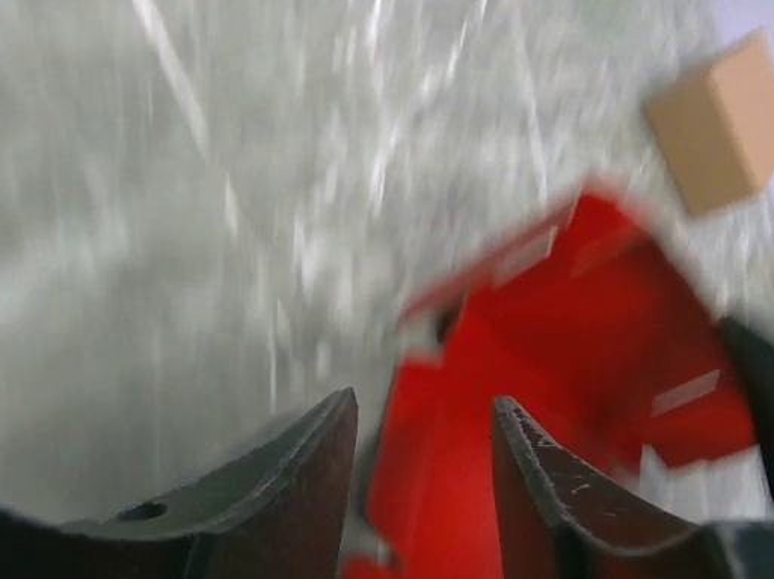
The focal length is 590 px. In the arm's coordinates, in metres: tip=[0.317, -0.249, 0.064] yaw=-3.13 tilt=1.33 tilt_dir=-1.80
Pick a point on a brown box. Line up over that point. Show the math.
Brown box: pixel (723, 125)
Spot straight below the gripper: (310, 433)
Gap right in the image: about 0.257 m
Gap up in the image: about 0.233 m
Image right, in the arm's axes = (cos(yaw), sin(yaw)) = (cos(-3.13), sin(-3.13)) = (-1.000, -0.012)
Image up, in the arm's axes = (-sin(yaw), cos(yaw)) = (0.012, -1.000)
Move = gap right * image right + gap up * image up = 0.257 * (-1.000, -0.012) + 0.233 * (0.012, -1.000) = (-0.254, -0.236) m
Target = tip + move = (0.317, -0.249) + (-0.254, -0.236) = (0.063, -0.485) m
Length of the move = sqrt((-0.254)^2 + (-0.236)^2) = 0.347 m
Lined up before moving (within 0.02 m)? 0.347 >= 0.02, so no
